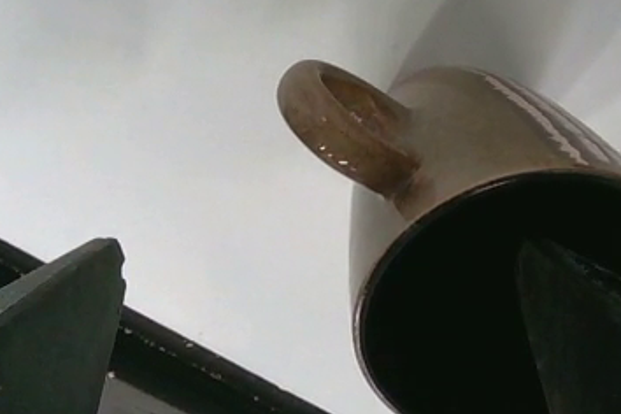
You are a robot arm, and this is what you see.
Prompt: When the mug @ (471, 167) is pulled away from the handle, which side of the mug goes first, left or right? Return JSON.
Response: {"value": "right"}

Prompt: If my eyes are on the handle and I'm where the camera is, should I glance right or left to spot the mug? Return JSON.
Response: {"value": "right"}

